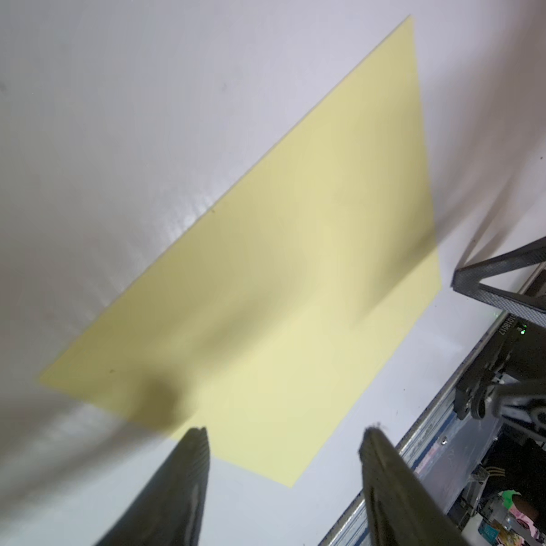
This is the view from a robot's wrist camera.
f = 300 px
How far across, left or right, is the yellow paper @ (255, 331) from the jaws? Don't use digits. left one centimetre
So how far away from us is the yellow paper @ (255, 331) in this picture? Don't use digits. eleven centimetres
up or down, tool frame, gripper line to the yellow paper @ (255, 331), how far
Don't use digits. up two centimetres
